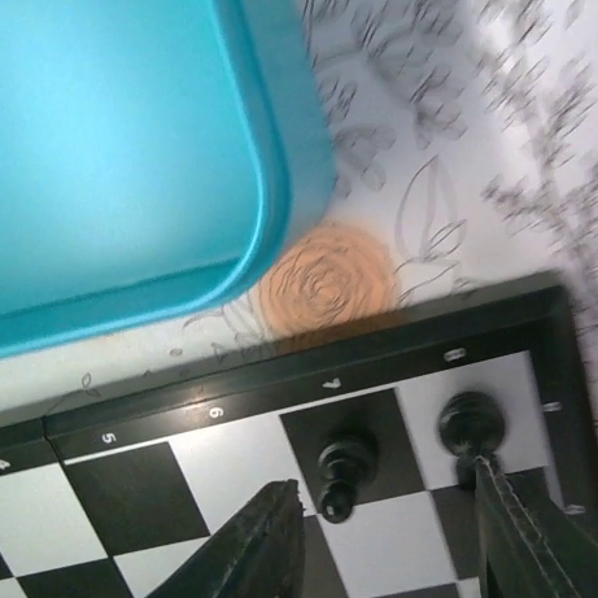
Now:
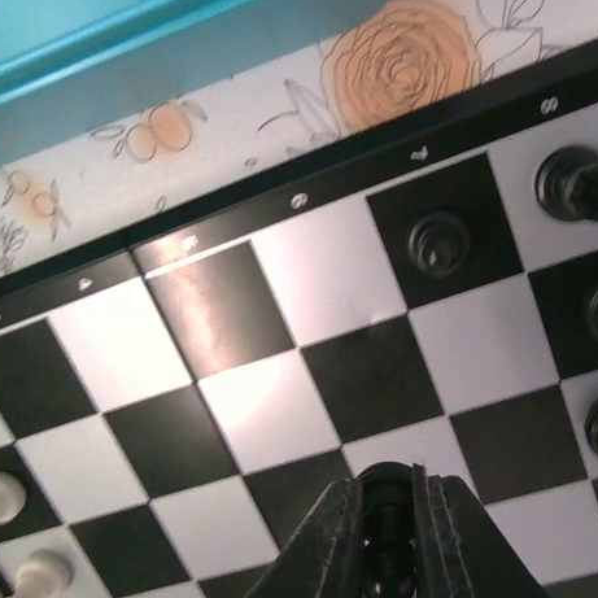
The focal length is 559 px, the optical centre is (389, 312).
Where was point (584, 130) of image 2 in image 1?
[487, 378]
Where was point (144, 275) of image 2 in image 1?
[63, 462]
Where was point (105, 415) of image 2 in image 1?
[18, 580]
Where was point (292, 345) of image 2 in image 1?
[206, 533]
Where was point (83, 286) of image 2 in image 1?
[1, 466]
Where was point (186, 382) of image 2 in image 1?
[101, 556]
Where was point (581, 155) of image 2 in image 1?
[483, 401]
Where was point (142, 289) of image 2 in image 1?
[60, 474]
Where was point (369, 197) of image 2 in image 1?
[282, 415]
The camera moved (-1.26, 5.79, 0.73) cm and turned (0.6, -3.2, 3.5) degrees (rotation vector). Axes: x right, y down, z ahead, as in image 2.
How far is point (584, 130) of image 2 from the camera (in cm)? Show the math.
Match in image 1: (487, 378)
Lens distortion: small
Corrected for the turn = (487, 378) rotated by (-0.6, 3.2, -3.5) degrees = (524, 378)
Shift in y = 378 - 130 = 248 px
Pixels from centre = 378 - 312 = 66 px
Depth = (focal length * move down - pixels from centre * move ahead) / shift = (559 * 5.79 - 66 * 0.73) / 248 = (3236.61 - 48.18) / 248 = 3188.43 / 248 = 12.9 cm
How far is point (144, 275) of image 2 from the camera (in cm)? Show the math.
Match in image 1: (63, 462)
Lens distortion: small
Corrected for the turn = (63, 462) rotated by (-0.6, 3.2, -3.5) degrees = (112, 482)
Shift in y = 482 - 275 = 207 px
Pixels from centre = 482 - 312 = 170 px
Depth = (focal length * move down - pixels from centre * move ahead) / shift = (559 * 5.79 - 170 * 0.73) / 207 = (3236.61 - 124.1) / 207 = 3112.51 / 207 = 15.0 cm
